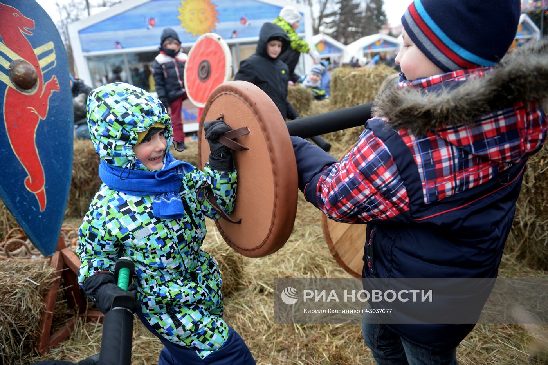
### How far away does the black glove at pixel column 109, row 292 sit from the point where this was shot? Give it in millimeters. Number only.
1057

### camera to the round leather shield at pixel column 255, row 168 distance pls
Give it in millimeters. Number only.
1155

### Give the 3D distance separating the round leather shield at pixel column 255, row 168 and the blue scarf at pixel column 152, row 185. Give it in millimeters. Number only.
281

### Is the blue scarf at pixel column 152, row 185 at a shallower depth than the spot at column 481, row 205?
No

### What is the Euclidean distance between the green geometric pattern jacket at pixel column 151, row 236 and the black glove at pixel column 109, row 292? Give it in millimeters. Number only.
189

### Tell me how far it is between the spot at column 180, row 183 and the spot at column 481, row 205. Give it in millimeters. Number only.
766

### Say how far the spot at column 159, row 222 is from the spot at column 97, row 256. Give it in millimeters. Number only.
188

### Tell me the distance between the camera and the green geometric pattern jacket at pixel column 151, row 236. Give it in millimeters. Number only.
1190

